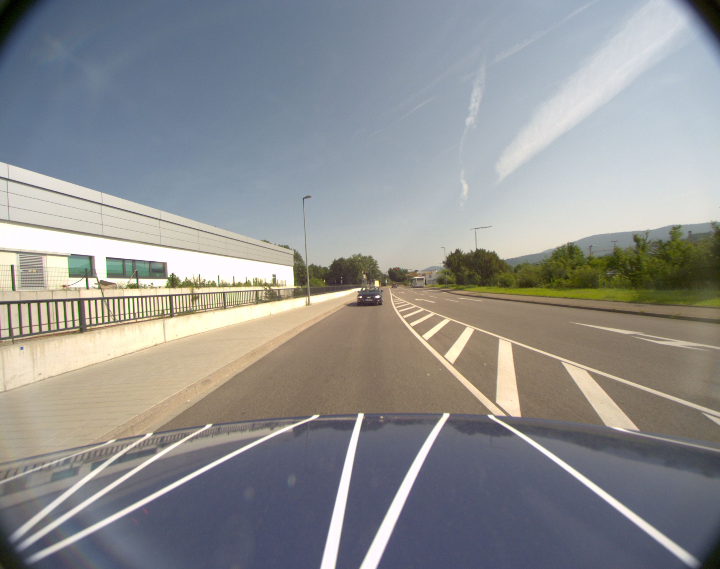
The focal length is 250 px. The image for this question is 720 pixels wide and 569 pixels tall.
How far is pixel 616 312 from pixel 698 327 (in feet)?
9.43

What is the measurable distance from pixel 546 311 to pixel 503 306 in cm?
291

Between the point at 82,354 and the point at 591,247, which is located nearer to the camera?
the point at 82,354

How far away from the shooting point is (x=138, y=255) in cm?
1989

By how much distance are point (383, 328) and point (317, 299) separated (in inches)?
498

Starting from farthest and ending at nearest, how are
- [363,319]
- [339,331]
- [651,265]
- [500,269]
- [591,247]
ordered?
[500,269] > [591,247] > [651,265] > [363,319] > [339,331]

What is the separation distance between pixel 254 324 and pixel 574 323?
12.5 meters

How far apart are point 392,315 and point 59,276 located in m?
16.8

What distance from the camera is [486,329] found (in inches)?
336

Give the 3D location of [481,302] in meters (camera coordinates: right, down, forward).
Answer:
(8.99, 1.13, 18.97)

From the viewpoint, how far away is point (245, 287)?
2736 centimetres

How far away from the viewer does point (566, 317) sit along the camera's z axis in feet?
35.0

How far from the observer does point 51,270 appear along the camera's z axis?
12.3 metres

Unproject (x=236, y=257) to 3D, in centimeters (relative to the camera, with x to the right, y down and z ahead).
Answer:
(-1568, -369, 3167)

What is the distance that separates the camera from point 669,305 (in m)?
10.5

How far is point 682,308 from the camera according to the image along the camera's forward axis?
32.5 ft

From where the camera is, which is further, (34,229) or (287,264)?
(287,264)

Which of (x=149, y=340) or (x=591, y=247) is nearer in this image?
(x=149, y=340)

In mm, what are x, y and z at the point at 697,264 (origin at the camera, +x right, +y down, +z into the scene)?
(19836, -1321, 14924)

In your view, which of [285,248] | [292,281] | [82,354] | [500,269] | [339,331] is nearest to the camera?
[82,354]

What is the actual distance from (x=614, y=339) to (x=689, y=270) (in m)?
14.5

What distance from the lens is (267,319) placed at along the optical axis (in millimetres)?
12727

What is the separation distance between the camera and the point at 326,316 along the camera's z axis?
13013 mm
